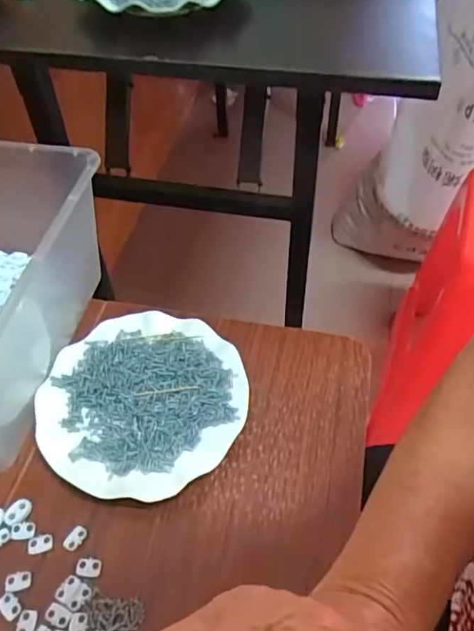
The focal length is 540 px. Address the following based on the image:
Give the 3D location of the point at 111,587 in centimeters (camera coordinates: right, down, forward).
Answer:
(-9.5, 20.5, 41.0)

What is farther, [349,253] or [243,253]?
[349,253]

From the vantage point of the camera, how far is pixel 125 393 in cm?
50.3

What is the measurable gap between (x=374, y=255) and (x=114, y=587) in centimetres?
112.1

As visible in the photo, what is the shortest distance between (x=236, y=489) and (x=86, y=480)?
12.3 cm

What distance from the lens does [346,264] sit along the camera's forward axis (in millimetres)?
1376

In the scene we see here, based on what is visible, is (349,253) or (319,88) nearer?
(319,88)

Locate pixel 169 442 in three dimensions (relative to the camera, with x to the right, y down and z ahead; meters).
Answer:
(-0.058, 0.110, 0.472)

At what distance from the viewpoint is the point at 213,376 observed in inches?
19.91

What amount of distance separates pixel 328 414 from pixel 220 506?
13.0 centimetres

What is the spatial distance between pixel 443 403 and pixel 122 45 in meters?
0.52

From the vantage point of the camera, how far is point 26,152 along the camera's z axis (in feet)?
1.82

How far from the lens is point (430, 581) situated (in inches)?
9.42

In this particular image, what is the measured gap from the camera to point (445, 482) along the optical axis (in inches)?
10.94

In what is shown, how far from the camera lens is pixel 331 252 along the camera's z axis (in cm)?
139.8

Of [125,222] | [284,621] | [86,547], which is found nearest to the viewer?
[284,621]

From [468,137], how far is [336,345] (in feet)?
2.01

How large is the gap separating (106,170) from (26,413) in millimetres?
423

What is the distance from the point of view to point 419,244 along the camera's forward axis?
125.7 centimetres

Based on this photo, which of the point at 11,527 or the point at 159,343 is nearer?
the point at 11,527

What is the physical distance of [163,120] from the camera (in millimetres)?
1633

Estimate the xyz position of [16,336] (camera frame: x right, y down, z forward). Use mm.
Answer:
(-212, 21, 529)

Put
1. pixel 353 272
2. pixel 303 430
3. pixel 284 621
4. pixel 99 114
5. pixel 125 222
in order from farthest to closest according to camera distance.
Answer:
1. pixel 353 272
2. pixel 125 222
3. pixel 99 114
4. pixel 303 430
5. pixel 284 621
